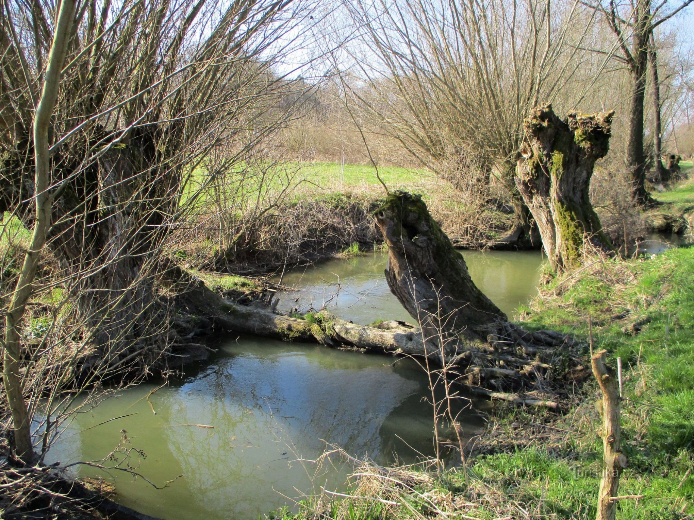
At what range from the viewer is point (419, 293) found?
23.1ft

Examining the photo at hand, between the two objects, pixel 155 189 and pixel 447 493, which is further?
pixel 155 189

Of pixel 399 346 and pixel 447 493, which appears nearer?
pixel 447 493

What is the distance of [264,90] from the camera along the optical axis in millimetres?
7183

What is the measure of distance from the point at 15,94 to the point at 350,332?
546 cm

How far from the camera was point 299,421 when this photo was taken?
627cm

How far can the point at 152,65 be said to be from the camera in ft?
20.4

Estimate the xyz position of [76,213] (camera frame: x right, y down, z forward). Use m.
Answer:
(-3.48, -0.60, 6.53)

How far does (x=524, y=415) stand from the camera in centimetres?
571

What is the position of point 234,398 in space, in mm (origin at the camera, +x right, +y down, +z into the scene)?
(-1564, 1921, 7042)

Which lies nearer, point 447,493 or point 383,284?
point 447,493

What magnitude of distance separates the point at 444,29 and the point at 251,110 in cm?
807

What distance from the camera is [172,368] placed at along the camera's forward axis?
8005 mm

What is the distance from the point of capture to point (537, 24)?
42.6 ft

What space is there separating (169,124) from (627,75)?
65.8ft

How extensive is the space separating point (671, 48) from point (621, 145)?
1003cm

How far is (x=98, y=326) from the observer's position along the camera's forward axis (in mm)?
4479

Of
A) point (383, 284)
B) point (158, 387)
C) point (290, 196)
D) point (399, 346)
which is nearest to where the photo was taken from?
point (158, 387)

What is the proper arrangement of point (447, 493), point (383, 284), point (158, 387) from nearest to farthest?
1. point (447, 493)
2. point (158, 387)
3. point (383, 284)

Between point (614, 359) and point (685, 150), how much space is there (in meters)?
55.6

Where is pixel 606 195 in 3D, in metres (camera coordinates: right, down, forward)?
(7.89, -1.95, 15.67)

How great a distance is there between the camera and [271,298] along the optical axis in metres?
9.98

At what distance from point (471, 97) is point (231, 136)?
9.04 m
